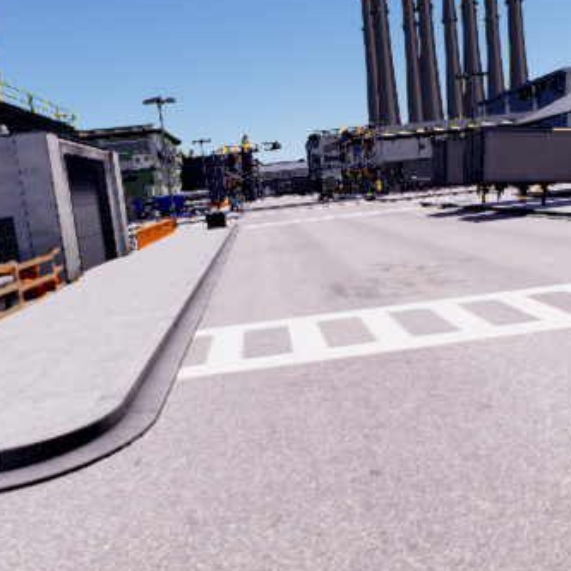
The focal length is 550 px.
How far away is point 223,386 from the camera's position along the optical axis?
7762 mm

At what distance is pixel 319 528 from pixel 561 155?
28.8 metres

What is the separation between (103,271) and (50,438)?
15434 mm

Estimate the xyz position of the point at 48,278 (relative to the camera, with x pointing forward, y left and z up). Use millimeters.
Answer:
(16374, 6898, 251)

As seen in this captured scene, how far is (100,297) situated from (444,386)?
10.7 meters

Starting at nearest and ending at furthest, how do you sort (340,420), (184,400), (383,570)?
(383,570) → (340,420) → (184,400)

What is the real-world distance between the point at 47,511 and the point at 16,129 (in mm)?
33236

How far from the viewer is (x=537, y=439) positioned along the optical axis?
5261mm

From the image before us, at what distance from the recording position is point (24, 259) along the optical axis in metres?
18.0

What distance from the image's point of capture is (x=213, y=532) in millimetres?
4505

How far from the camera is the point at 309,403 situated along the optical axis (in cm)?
680

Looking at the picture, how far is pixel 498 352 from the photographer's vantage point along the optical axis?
7783mm

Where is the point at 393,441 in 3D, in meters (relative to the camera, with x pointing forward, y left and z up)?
(5.59, -1.10, -1.55)

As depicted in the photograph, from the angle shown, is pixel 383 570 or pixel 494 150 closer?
pixel 383 570

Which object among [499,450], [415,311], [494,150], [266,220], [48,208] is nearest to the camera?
[499,450]

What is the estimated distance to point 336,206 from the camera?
60265 mm

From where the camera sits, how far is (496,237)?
1997 centimetres

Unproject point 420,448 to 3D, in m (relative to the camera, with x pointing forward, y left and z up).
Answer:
(5.39, -1.32, -1.56)

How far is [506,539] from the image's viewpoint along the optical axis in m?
3.97

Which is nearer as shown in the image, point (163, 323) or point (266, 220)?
point (163, 323)

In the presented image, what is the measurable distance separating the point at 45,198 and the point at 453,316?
1348cm

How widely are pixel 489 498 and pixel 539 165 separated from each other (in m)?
27.3
